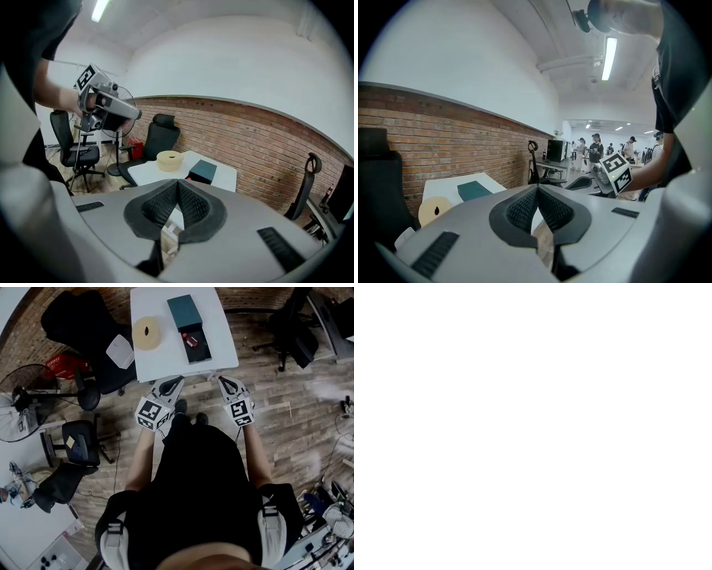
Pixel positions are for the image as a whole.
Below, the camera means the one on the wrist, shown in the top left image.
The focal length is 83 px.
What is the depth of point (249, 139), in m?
0.737
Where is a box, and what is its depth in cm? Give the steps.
Pixel: (202, 171)
Endpoints: (191, 168), (213, 176)
Span in pixels = √((213 - 191)² + (176 - 168)²) = 23 px
Real span ≈ 15.2 cm
Depth = focal length · real span / span in pixels = 83 · 15.2 / 23 = 54.9 cm
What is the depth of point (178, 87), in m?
1.053
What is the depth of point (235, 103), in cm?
79.3
